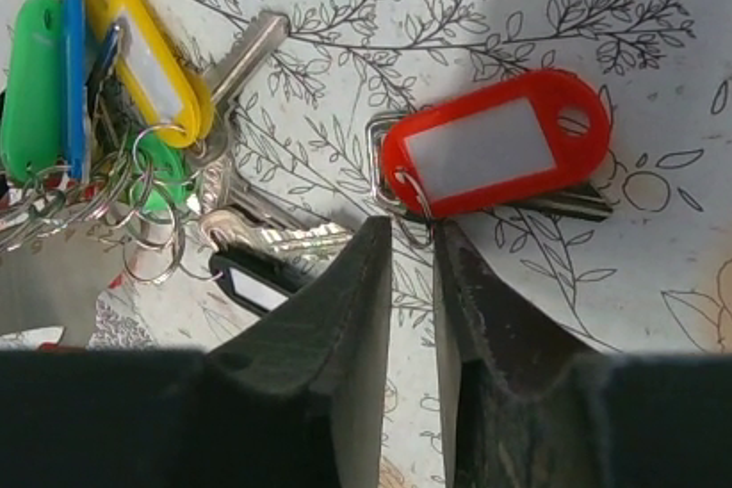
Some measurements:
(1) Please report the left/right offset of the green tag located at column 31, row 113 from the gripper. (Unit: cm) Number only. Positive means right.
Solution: -9.4
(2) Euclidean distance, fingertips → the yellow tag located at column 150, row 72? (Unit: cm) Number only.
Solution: 7.9
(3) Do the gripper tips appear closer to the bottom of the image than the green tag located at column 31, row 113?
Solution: yes
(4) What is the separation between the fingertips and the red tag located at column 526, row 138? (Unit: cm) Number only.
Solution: 3.6
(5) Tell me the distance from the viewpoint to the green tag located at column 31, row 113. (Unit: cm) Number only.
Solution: 17.0
